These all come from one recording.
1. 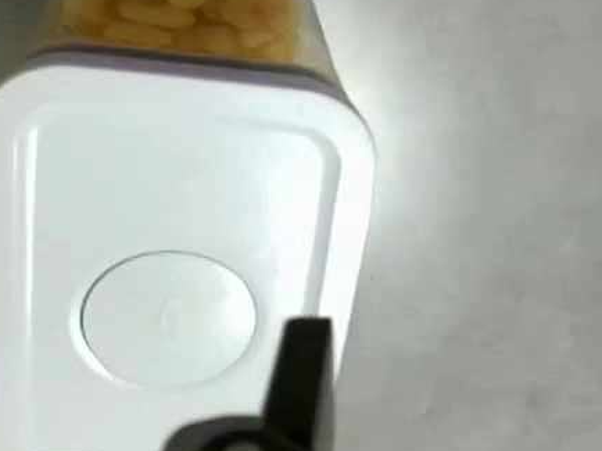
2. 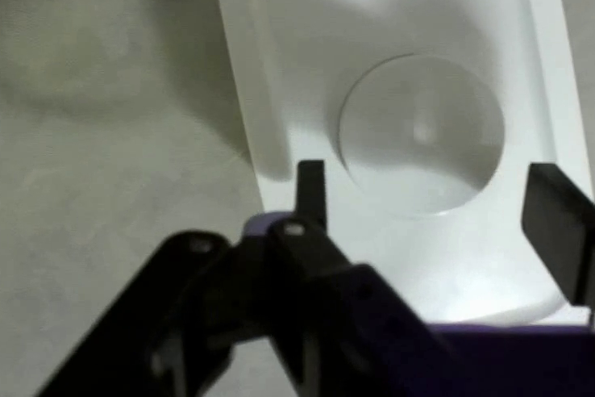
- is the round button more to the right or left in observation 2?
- right
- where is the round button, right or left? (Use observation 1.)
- left
